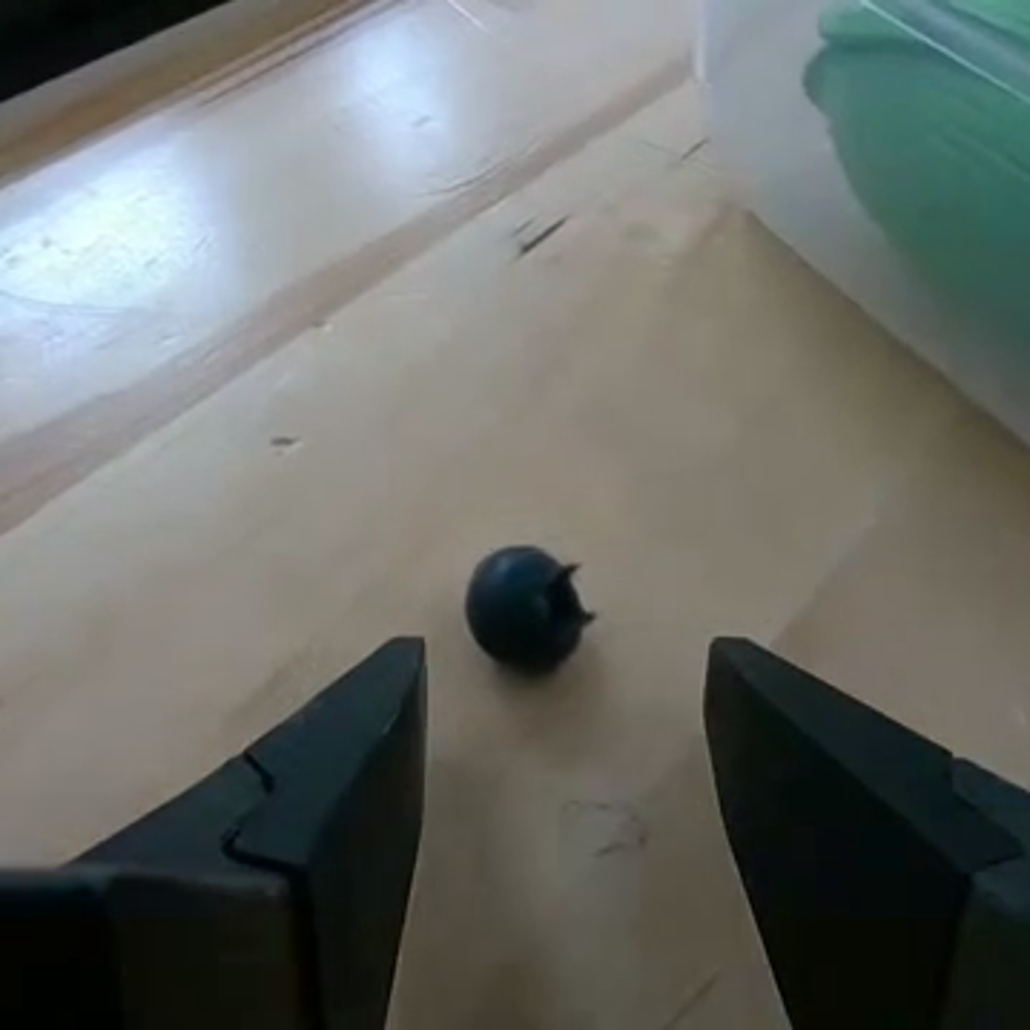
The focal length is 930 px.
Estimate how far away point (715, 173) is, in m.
0.18
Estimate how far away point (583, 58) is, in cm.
20.4
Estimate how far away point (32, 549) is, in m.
0.13
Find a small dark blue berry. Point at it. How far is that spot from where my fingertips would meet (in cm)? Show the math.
Where the fingertips would meet: at (585, 687), depth ≈ 11.0 cm
Small dark blue berry: at (523, 609), depth ≈ 11.9 cm
Ahead = object depth - fingertip depth = 11.9 - 11.0 = 0.9 cm
Right of the fingertips ≈ -0.7 cm
Down from the fingertips ≈ -0.8 cm
Total distance = √(ahead² + right² + down²) = √(0.9² + (-0.7)² + (-0.8)²) = 1.4 cm
